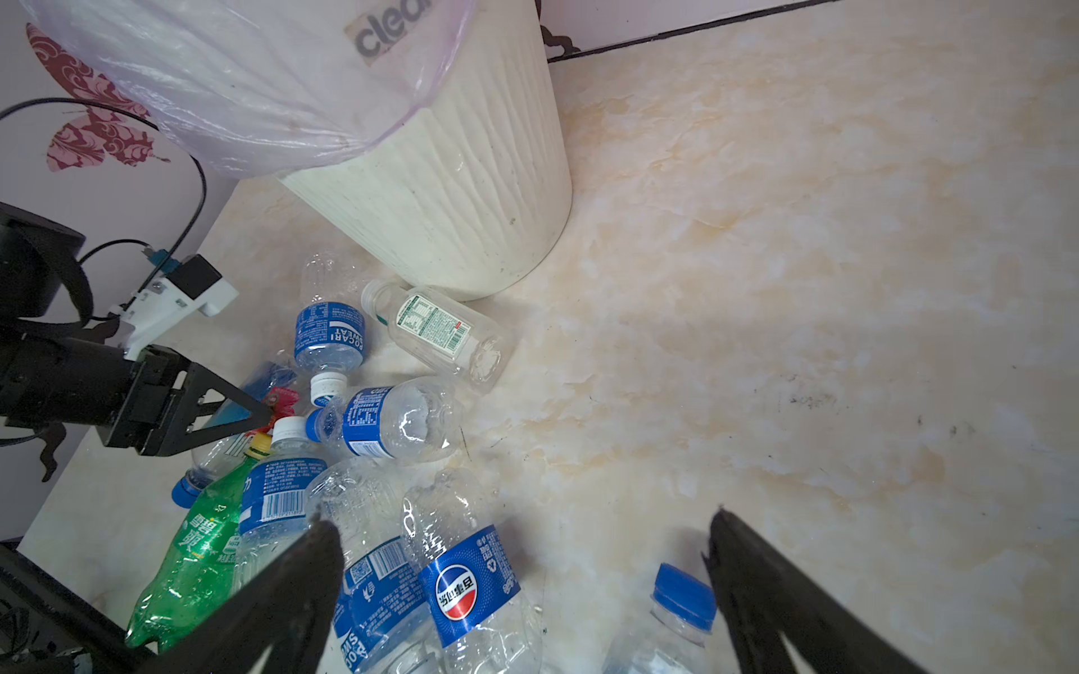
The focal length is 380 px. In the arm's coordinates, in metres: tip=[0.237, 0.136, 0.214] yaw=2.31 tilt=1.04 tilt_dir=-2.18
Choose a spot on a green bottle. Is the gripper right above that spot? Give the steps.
Green bottle: pixel (189, 588)
Spot straight below the gripper: (622, 548)
Error right in the image ≈ -0.339 m
Error up in the image ≈ -0.023 m
Image right, in the arm's axes = (cos(yaw), sin(yaw)) = (cos(2.31), sin(2.31)) = (-0.674, 0.739)
Image up, in the arm's axes = (-sin(yaw), cos(yaw)) = (-0.739, -0.674)
Move = error right · image right + error up · image up = -0.339 · (-0.674, 0.739) + (-0.023) · (-0.739, -0.674) = (0.245, -0.235) m
Goal = tip + move = (0.237, 0.136) + (0.245, -0.235) = (0.482, -0.099) m
Length of the move = √(0.245² + (-0.235)²) = 0.339 m
Lined up (within 0.02 m)? 0.339 ≥ 0.02, so no
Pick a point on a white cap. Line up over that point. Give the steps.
White cap: pixel (327, 382)
Spot straight below the gripper: (622, 548)
Error right in the image ≈ -0.247 m
Error up in the image ≈ 0.129 m
Image right, in the arm's axes = (cos(yaw), sin(yaw)) = (cos(2.31), sin(2.31)) = (-0.674, 0.739)
Image up, in the arm's axes = (-sin(yaw), cos(yaw)) = (-0.739, -0.674)
Move = error right · image right + error up · image up = -0.247 · (-0.674, 0.739) + 0.129 · (-0.739, -0.674) = (0.071, -0.269) m
Goal = tip + move = (0.237, 0.136) + (0.071, -0.269) = (0.308, -0.133) m
Length of the move = √(0.071² + (-0.269)²) = 0.278 m
Lined up to begin with (within 0.02 m)? 0.278 ≥ 0.02, so no
